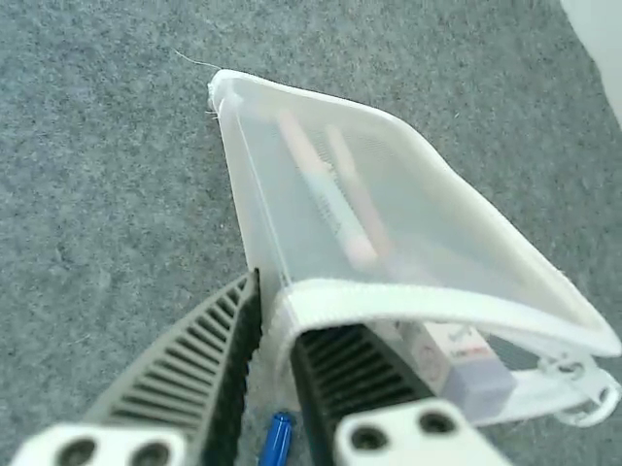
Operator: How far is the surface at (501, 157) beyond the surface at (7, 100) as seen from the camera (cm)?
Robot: 7.9 centimeters
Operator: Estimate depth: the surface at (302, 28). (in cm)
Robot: 27.4 centimeters
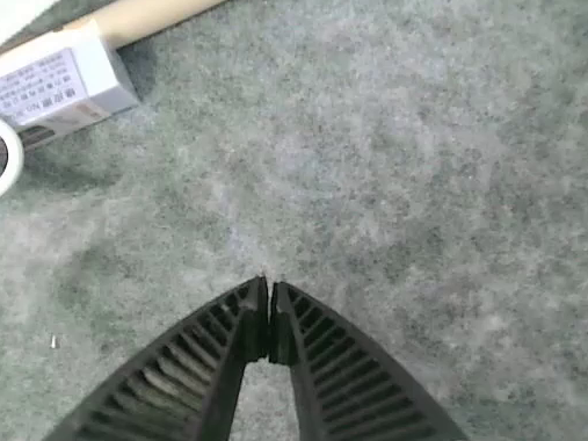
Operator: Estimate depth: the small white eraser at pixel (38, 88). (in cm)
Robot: 13.5 centimeters
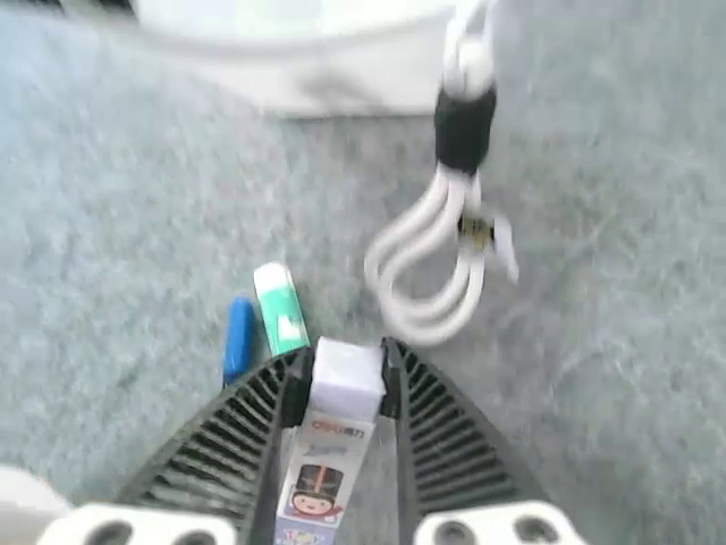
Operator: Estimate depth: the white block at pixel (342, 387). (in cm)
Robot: 12.0 centimeters
